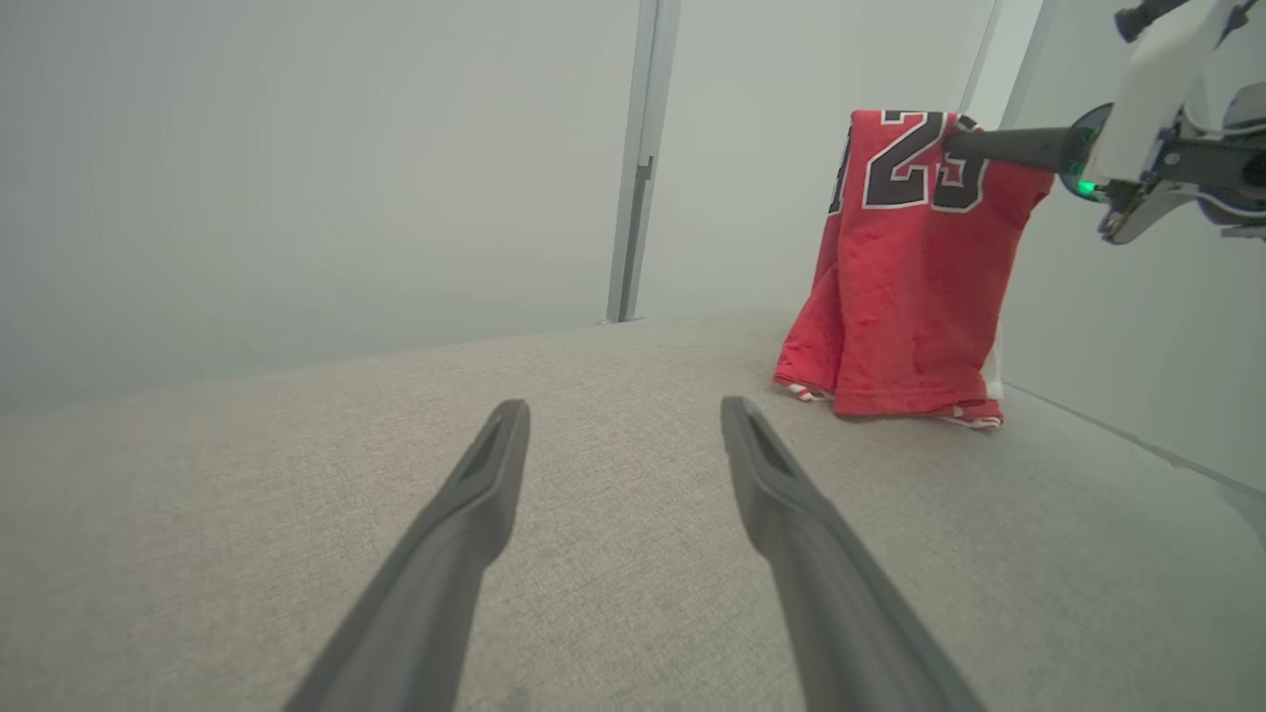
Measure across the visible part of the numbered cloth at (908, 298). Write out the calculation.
True span: about 20.2 cm
Edges: (884, 414), (947, 113)
Apparent span = sqrt((947 - 884)^2 + (414 - 113)^2) = 308 px
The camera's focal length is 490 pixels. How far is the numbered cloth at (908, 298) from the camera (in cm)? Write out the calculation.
Distance = focal length * true span / apparent span = 490 * 20.2 / 308 = 32.1 cm
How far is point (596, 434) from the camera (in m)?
0.272
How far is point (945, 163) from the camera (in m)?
0.311
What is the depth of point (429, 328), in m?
0.652
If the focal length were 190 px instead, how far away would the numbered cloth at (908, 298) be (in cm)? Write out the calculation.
Distance = focal length * true span / apparent span = 190 * 20.2 / 308 = 12.5 cm
